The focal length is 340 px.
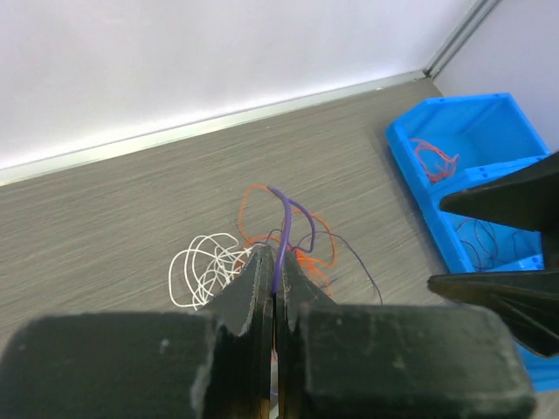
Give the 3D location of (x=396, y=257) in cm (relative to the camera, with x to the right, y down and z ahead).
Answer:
(18.9, 7.5, 55.9)

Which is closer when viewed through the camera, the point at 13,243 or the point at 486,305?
the point at 486,305

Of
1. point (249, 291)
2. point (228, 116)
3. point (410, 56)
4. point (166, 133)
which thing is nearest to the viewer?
point (249, 291)

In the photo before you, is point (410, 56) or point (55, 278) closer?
point (55, 278)

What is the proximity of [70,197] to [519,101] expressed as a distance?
0.837 meters

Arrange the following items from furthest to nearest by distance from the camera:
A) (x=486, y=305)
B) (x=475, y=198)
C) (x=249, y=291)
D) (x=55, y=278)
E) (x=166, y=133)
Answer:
(x=166, y=133)
(x=55, y=278)
(x=475, y=198)
(x=486, y=305)
(x=249, y=291)

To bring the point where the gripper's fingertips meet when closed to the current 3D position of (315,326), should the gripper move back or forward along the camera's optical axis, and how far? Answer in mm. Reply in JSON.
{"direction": "back", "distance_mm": 115}

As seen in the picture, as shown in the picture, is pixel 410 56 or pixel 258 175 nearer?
pixel 258 175

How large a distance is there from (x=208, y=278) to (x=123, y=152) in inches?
9.37

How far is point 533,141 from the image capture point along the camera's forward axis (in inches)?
23.93

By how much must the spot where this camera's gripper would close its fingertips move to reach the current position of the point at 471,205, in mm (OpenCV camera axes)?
(157, -23, 124)

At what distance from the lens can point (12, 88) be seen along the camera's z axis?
390mm

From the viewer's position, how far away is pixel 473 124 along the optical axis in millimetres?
695

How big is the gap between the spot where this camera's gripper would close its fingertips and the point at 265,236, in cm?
37.2

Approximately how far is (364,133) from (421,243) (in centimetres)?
23.1

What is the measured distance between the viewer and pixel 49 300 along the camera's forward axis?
41.5 cm

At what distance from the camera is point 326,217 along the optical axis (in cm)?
56.0

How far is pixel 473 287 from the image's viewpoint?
0.215m

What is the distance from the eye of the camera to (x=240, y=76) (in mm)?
551

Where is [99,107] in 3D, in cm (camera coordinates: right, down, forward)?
(-25.1, -14.4, 47.2)

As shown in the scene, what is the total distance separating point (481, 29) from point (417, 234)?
0.473 m

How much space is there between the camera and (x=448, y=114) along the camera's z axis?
629 mm

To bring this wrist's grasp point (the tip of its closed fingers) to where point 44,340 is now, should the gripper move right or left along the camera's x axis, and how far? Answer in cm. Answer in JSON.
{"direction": "left", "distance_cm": 1.9}

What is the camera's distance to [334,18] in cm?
53.4

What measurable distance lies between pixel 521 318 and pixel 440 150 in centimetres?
53.7

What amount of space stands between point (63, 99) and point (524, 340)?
533mm

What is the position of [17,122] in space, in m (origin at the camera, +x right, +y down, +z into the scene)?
(-0.335, -0.113, 0.431)
